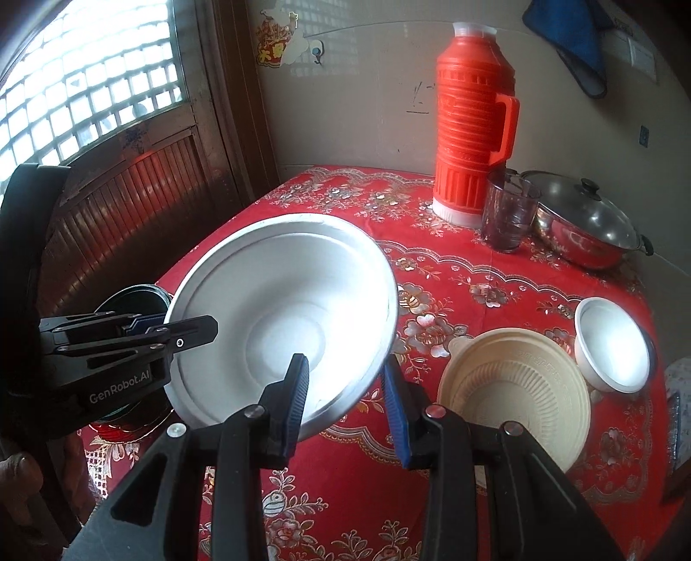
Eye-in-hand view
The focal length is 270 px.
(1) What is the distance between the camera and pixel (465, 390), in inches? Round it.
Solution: 8 in
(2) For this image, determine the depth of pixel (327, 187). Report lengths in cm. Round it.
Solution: 57 cm
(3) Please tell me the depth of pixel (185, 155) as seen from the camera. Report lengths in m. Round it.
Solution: 0.54 m
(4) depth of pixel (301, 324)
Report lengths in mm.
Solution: 180 mm
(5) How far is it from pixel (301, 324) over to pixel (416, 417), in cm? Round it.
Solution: 12 cm
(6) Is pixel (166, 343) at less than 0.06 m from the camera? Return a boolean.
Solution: false
